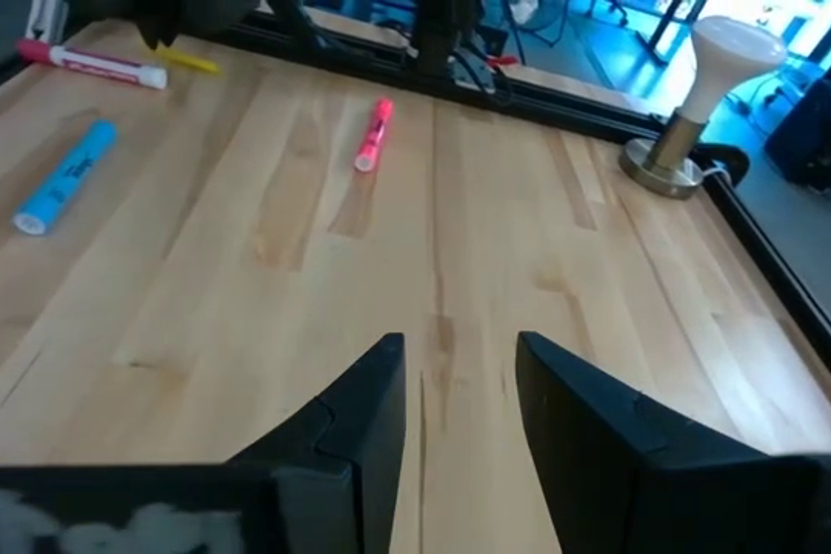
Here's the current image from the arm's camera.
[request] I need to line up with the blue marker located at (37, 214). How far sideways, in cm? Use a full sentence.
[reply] With respect to the gripper tips, the lateral displacement of the blue marker located at (37, 214) is 24.9 cm left.
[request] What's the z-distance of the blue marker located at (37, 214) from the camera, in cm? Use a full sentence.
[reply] The distance from the camera to the blue marker located at (37, 214) is 30.6 cm.
